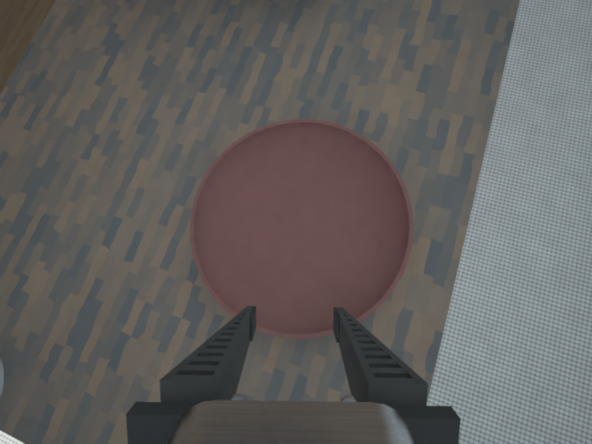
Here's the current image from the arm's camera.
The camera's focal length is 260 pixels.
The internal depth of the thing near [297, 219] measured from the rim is 0.7 in.
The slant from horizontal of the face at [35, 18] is 90°.
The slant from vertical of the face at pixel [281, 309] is 65°.
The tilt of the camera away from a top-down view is 13°.
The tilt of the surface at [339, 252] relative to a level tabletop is 0°.
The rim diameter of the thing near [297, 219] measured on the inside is 7.4 in.
